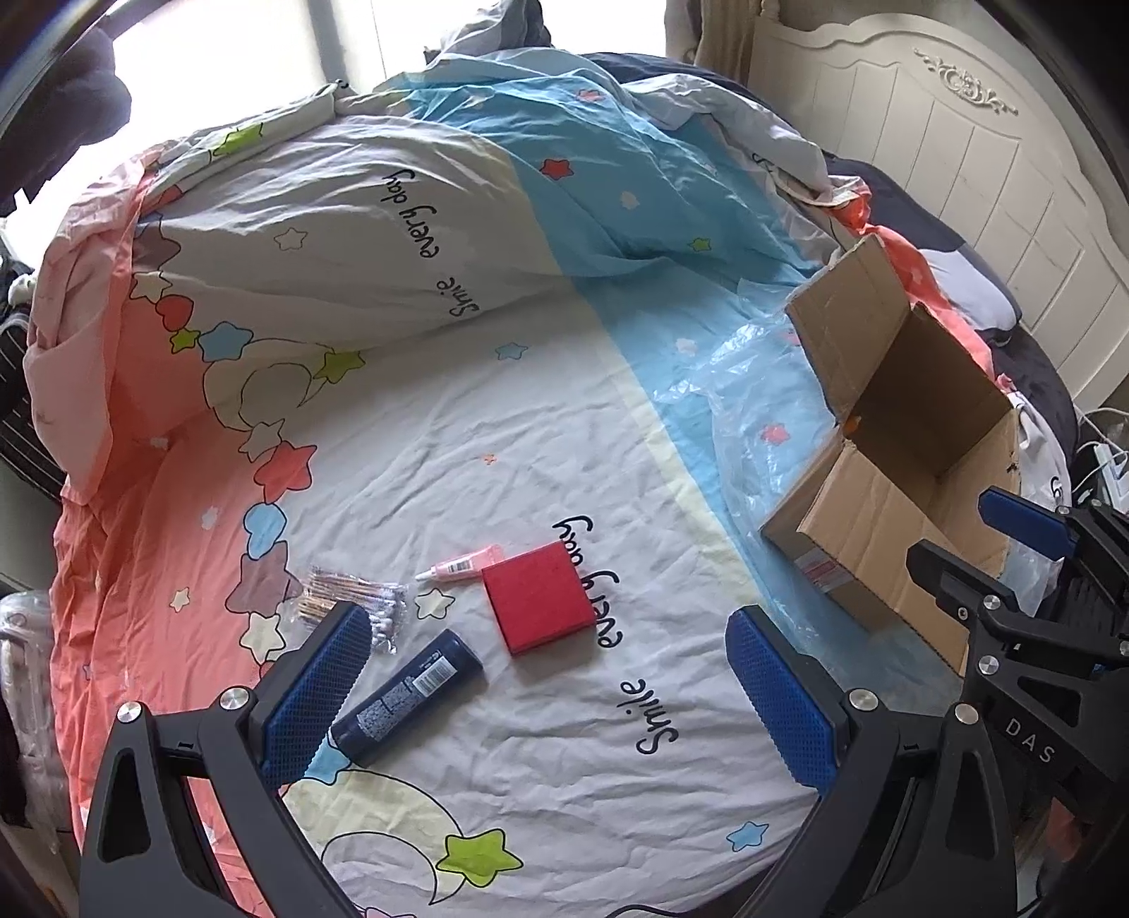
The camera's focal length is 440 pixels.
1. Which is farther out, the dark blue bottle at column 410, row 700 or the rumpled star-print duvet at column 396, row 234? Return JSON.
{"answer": "rumpled star-print duvet"}
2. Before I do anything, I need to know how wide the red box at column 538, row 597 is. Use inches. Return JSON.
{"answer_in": 2.7}
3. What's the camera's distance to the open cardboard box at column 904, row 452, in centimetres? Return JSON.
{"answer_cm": 38.2}
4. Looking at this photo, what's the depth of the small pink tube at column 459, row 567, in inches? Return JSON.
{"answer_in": 13.8}
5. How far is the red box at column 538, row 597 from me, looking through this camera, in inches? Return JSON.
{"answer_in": 12.3}
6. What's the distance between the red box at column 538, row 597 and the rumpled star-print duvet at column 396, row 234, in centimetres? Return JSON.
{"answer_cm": 38.1}
